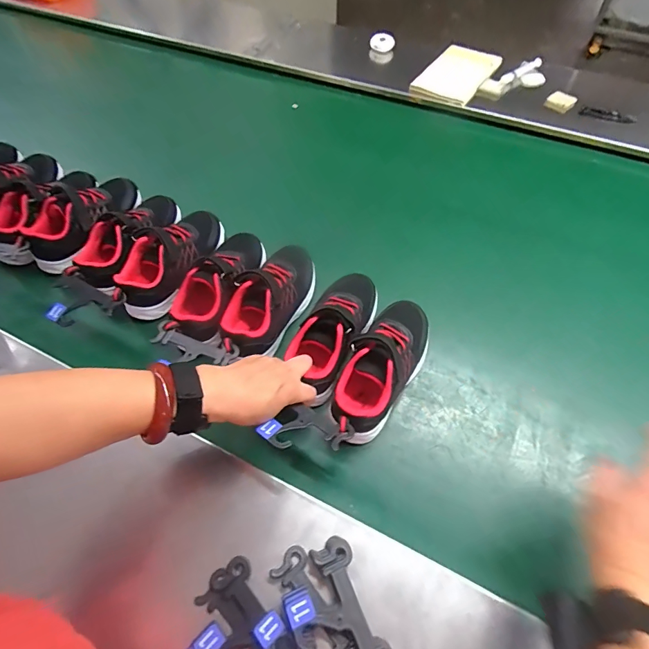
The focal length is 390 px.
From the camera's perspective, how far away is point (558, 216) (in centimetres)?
73.7

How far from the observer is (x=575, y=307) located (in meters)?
0.709

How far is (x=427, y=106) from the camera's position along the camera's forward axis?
2.712 ft

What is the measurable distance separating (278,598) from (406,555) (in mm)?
127

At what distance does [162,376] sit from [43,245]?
1.202ft

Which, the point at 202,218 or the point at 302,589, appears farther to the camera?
the point at 202,218

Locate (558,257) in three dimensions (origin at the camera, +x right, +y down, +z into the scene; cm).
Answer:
(44.0, -12.6, 72.9)

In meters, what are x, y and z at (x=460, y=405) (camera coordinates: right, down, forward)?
(0.169, 0.101, 0.482)

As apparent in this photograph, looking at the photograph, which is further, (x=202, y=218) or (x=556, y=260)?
(x=556, y=260)

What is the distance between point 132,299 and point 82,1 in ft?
3.750

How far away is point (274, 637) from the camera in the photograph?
332 millimetres

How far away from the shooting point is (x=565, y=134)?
0.770 metres

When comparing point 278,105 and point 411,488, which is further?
point 278,105

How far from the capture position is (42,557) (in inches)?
15.91

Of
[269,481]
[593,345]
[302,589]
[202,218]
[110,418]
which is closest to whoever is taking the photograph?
[110,418]

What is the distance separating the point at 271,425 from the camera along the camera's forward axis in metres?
0.396

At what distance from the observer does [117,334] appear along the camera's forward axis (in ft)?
1.797

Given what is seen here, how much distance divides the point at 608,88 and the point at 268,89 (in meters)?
1.574

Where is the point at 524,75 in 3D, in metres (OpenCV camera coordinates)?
(0.435, -0.543, 0.845)

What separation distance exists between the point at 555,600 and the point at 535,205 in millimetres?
659

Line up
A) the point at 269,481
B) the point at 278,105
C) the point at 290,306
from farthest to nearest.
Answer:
the point at 278,105 > the point at 290,306 > the point at 269,481

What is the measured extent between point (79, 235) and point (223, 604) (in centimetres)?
52.1

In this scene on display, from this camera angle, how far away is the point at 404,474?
44.7cm
